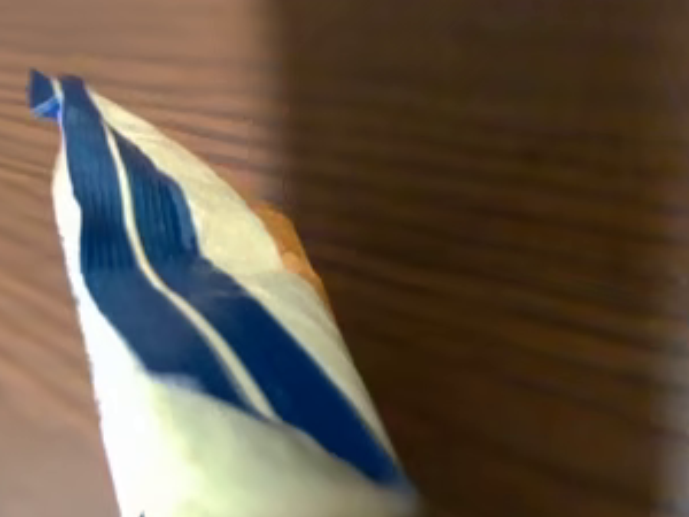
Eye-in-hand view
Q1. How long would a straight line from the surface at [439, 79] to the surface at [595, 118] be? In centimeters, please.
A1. approximately 3.1 cm

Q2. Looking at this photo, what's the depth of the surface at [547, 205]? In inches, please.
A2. approximately 6.1 in

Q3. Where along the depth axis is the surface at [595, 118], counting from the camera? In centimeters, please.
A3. approximately 14.9 cm

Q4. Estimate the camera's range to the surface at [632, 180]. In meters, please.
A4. approximately 0.148 m

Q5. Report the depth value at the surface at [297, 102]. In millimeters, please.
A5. approximately 179 mm

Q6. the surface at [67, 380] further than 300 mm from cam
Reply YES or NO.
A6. NO

